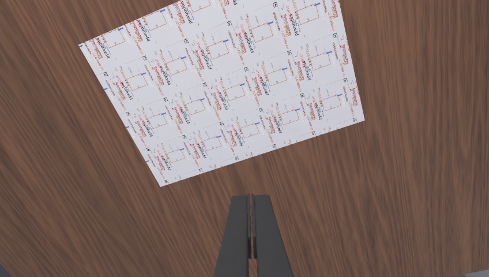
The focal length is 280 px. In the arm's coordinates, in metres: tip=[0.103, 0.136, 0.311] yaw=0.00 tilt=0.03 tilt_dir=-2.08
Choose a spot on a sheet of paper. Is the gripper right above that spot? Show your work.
Sheet of paper: at (226, 80)
Going straight down, the gripper lands at: (250, 83)
Error right in the picture ≈ -0.028 m
Error up in the picture ≈ 0.004 m
Picture right, in the arm's axes = (cos(yaw), sin(yaw)) = (cos(0.00), sin(0.00)) = (1.000, 0.000)
Picture up, in the arm's axes = (-sin(yaw), cos(yaw)) = (0.000, 1.000)
Move = error right · picture right + error up · picture up = -0.028 · (1.000, 0.000) + 0.004 · (0.000, 1.000) = (-0.028, 0.004) m
New position = tip + move = (0.103, 0.136) + (-0.028, 0.004) = (0.075, 0.140) m
Distance to move = √((-0.028)² + 0.004²) = 0.028 m
Lined up (within 0.02 m)? 0.028 ≥ 0.02, so no
